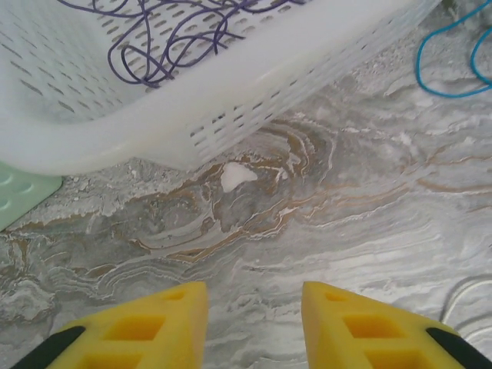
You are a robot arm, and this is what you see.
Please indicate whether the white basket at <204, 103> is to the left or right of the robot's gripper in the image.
left

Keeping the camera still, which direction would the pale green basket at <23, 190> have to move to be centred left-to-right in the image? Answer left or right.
right

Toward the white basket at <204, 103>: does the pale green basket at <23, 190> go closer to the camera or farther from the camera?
closer

